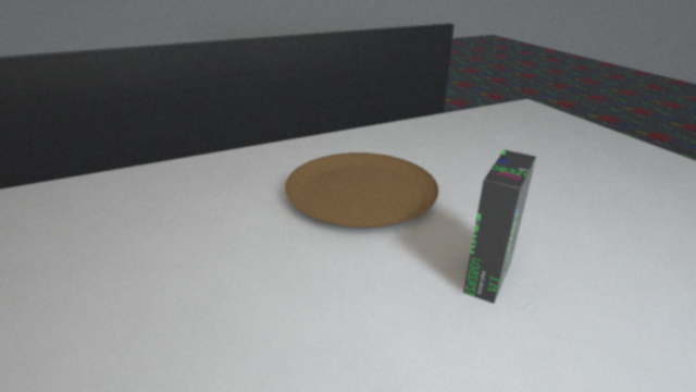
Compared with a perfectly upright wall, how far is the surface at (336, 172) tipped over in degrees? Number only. 88
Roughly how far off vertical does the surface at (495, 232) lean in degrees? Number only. 0
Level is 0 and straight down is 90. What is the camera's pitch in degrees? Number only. 30
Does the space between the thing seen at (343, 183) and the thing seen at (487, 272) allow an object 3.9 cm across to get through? Yes.
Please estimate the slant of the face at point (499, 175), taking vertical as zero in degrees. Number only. 90
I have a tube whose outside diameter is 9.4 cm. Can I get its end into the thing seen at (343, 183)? Yes.
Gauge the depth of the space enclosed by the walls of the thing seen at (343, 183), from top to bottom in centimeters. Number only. 1.3
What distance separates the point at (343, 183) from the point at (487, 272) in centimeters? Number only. 26.7
